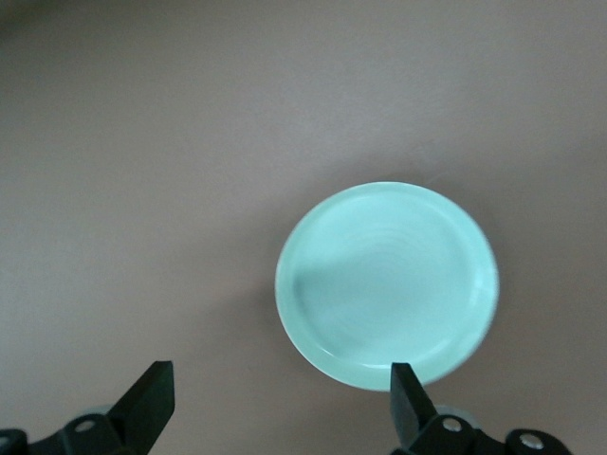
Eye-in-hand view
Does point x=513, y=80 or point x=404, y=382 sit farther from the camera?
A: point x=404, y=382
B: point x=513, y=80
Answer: B
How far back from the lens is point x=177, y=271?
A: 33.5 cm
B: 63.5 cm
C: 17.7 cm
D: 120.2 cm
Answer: A
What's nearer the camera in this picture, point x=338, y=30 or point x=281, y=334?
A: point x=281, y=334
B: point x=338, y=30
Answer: B
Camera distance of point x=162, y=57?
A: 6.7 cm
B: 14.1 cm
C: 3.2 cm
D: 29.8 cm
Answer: D
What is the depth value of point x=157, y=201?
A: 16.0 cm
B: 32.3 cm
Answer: B
